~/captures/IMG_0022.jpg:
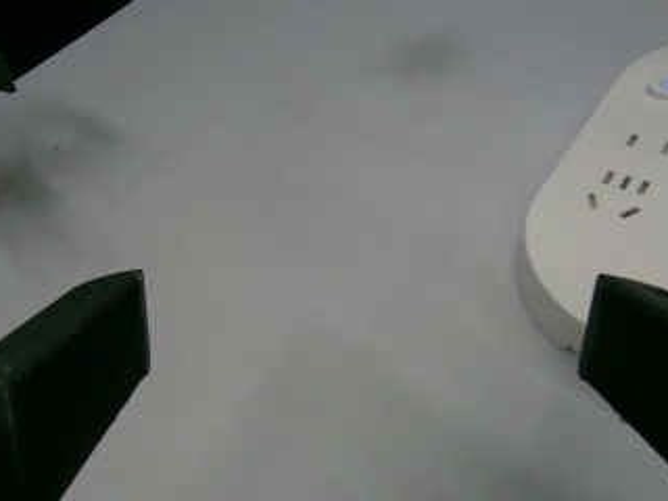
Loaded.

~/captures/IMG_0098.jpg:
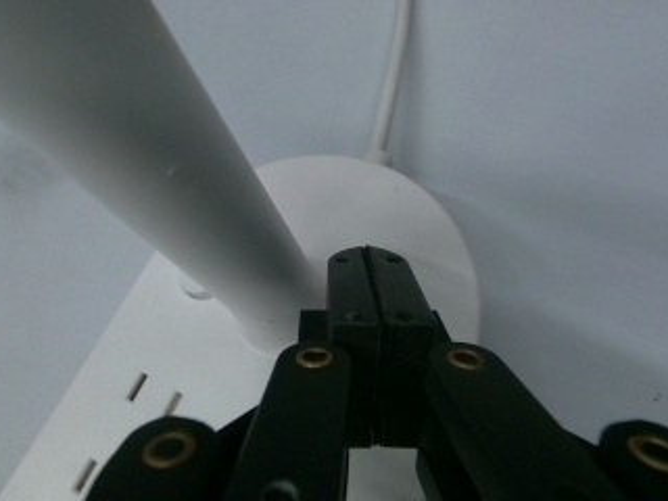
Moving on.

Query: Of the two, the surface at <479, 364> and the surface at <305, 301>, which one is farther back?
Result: surface at <305, 301>
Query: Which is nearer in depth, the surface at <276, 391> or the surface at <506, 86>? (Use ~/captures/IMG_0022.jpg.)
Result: surface at <276, 391>
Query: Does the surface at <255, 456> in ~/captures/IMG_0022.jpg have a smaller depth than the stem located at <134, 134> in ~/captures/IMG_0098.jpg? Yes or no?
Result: No.
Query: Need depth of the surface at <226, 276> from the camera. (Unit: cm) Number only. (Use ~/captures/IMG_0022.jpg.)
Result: 25.0
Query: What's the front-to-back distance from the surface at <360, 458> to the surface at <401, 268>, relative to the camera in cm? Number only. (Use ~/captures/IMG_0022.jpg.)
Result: 4.5
